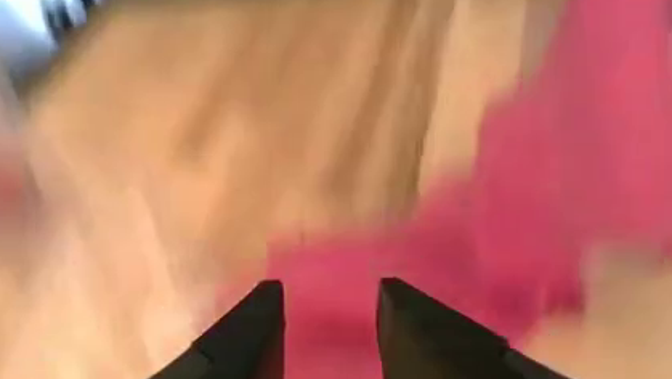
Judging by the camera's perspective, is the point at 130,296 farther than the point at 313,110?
No

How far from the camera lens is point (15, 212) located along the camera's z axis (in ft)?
1.292

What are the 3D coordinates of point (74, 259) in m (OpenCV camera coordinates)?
(-0.202, 0.054, 0.376)

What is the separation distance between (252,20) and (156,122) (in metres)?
0.165

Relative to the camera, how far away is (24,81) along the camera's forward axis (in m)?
0.572

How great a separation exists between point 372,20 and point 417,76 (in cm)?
10.3

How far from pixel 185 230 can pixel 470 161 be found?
20.6cm

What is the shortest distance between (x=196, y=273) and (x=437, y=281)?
0.521 ft

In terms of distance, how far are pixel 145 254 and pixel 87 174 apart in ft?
0.382

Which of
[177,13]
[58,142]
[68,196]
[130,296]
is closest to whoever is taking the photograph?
[130,296]

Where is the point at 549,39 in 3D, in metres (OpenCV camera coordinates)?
(0.162, -0.114, 0.427)

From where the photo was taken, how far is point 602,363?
0.858 feet

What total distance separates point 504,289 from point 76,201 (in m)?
0.332

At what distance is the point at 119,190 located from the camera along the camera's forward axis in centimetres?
40.7

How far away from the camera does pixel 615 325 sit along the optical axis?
27.4 centimetres

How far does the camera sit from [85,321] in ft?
1.086

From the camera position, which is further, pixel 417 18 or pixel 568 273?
pixel 417 18

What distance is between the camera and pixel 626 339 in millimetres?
268

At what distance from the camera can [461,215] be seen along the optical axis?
1.083 ft

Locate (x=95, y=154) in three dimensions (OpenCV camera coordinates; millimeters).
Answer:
(-217, -32, 447)

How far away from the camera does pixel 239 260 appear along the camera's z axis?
1.140ft

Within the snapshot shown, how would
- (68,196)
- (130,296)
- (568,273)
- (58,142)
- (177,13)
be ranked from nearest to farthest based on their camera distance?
(568,273)
(130,296)
(68,196)
(58,142)
(177,13)

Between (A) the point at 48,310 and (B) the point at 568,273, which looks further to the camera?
(A) the point at 48,310
